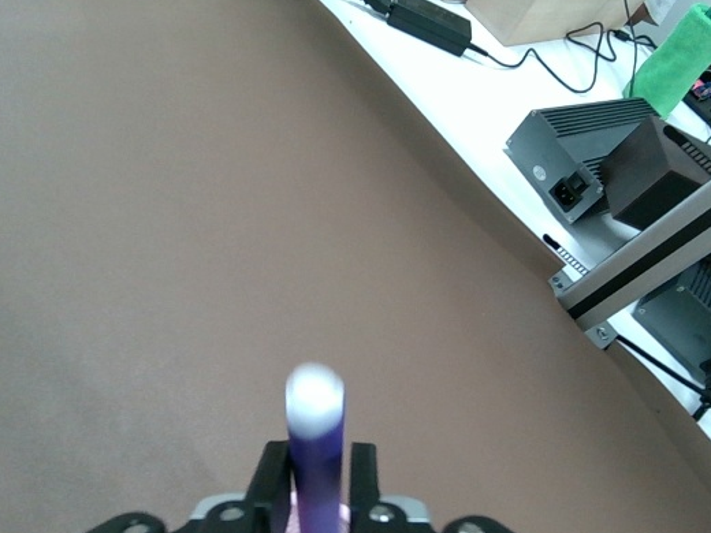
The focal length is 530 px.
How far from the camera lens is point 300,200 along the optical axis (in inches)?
16.79

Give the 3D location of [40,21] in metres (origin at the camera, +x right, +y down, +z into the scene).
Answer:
(-0.255, -0.198, 0.427)

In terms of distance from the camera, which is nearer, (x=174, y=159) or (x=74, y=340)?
(x=74, y=340)

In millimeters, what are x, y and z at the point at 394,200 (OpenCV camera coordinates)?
(34, -58, 470)

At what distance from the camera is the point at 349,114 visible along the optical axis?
1.685ft

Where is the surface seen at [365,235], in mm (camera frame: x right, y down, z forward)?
(8, -25, 432)

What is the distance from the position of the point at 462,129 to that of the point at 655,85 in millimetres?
385

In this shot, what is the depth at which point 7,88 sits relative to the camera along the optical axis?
37.8 cm

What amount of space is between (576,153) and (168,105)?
39.3 centimetres

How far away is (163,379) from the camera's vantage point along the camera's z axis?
307 mm

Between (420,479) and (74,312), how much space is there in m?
0.23

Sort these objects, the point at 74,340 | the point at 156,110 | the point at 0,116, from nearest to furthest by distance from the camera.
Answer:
the point at 74,340
the point at 0,116
the point at 156,110

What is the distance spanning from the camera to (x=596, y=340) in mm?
461

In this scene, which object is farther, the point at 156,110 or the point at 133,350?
the point at 156,110

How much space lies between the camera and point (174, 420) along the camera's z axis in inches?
11.66

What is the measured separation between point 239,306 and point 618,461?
0.31 meters

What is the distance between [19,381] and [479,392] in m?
0.29

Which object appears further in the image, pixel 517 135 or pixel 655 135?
pixel 517 135

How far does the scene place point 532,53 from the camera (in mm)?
773

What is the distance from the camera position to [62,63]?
16.18 inches

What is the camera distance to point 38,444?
10.40 inches

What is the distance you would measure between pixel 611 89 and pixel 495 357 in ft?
1.96

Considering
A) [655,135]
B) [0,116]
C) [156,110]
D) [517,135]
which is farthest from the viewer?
[517,135]
